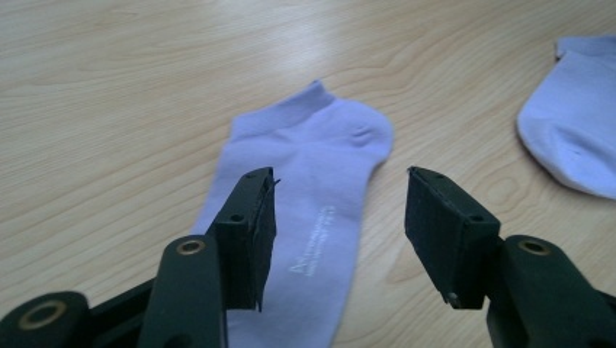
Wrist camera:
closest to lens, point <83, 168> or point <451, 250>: Point <451, 250>.
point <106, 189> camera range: 172mm.
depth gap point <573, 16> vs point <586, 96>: 60mm.
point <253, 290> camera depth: 75mm.
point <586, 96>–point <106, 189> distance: 317mm.
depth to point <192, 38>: 247mm.
